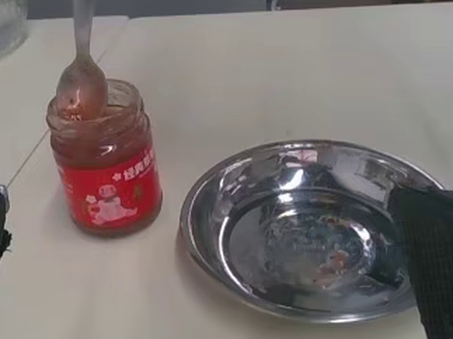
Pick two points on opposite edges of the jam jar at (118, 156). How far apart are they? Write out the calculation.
Physical size ≈ 5.2 cm
Endpoints: (59, 171), (152, 148)
Size in pixels = √((152 − 59)² + (171 − 148)²) = 96 px
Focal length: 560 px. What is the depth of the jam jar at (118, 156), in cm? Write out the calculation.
Depth = focal length × physical size ÷ size in pixels = 560 × 5.2 ÷ 96 = 30.3 cm
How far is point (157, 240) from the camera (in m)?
0.32
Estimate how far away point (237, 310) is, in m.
0.27
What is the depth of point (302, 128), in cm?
39.7
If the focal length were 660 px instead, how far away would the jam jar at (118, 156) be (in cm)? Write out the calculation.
Depth = focal length × physical size ÷ size in pixels = 660 × 5.2 ÷ 96 = 35.8 cm
